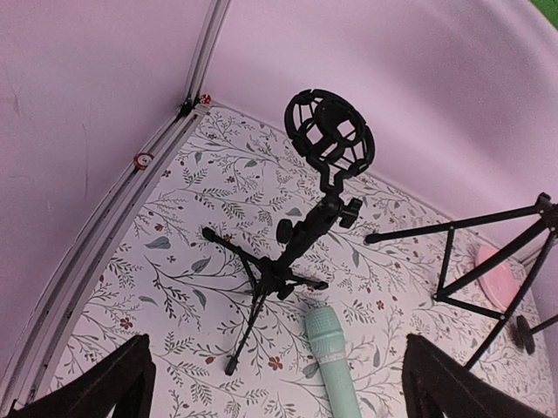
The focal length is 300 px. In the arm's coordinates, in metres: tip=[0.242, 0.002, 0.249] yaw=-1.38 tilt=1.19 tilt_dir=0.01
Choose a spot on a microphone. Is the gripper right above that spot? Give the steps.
Microphone: at (324, 331)
Going straight down, the gripper lands at: (187, 392)
Offset right in the picture ≈ 0.149 m
Offset up in the picture ≈ 0.081 m
Picture right, in the arm's axes = (cos(yaw), sin(yaw)) = (cos(-1.38), sin(-1.38)) = (0.190, -0.982)
Picture up, in the arm's axes = (-sin(yaw), cos(yaw)) = (0.982, 0.190)
Move = offset right × picture right + offset up × picture up = 0.149 × (0.190, -0.982) + 0.081 × (0.982, 0.190) = (0.108, -0.131) m
Target = tip + move = (0.242, 0.002) + (0.108, -0.131) = (0.350, -0.129) m
Length of the move = √(0.108² + (-0.131)²) = 0.170 m
Lined up (within 0.02 m)? 0.170 ≥ 0.02, so no
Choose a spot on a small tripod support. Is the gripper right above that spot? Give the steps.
Small tripod support: at (516, 246)
Going straight down, the gripper lands at: (187, 392)
Offset right in the picture ≈ 0.418 m
Offset up in the picture ≈ 0.160 m
Picture right, in the arm's axes = (cos(yaw), sin(yaw)) = (cos(-1.38), sin(-1.38)) = (0.190, -0.982)
Picture up, in the arm's axes = (-sin(yaw), cos(yaw)) = (0.982, 0.190)
Move = offset right × picture right + offset up × picture up = 0.418 × (0.190, -0.982) + 0.160 × (0.982, 0.190) = (0.237, -0.380) m
Target = tip + move = (0.242, 0.002) + (0.237, -0.380) = (0.479, -0.378) m
Length of the move = √(0.237² + (-0.380)²) = 0.448 m
Lined up (within 0.02 m)? 0.448 ≥ 0.02, so no
